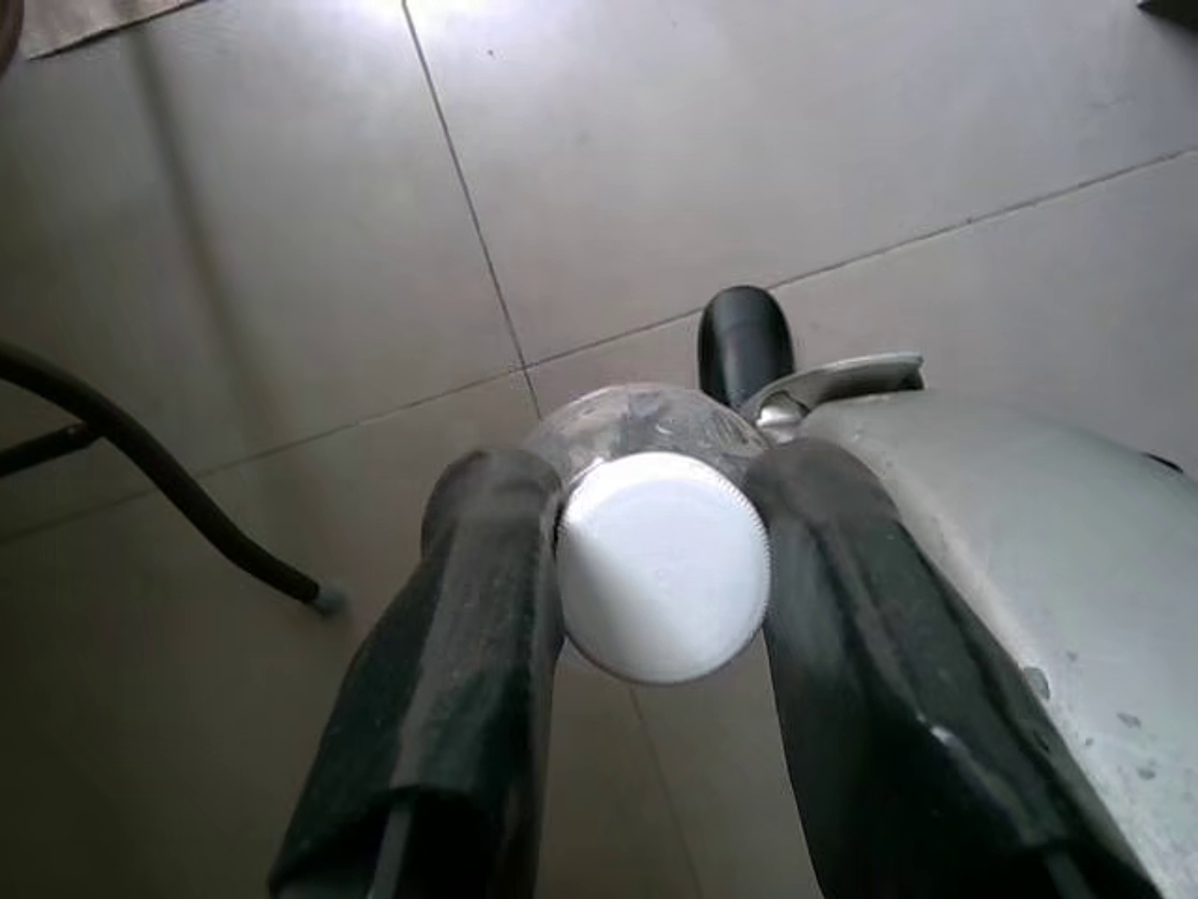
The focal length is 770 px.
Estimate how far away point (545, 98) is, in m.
0.583
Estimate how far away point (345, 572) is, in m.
0.658
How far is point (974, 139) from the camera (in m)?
0.560
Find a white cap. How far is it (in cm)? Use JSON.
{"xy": [663, 547], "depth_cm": 8.8}
